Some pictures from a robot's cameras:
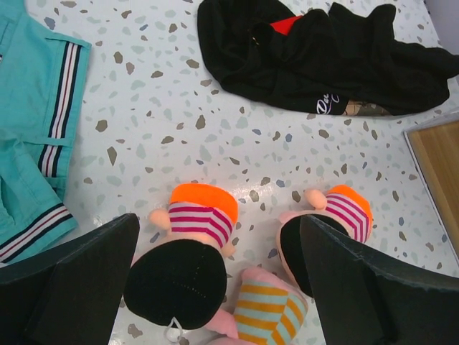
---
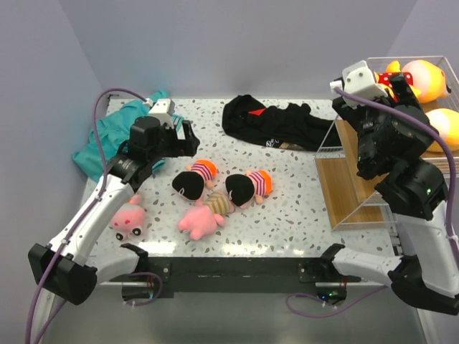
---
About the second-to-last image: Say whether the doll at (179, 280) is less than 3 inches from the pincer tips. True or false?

false

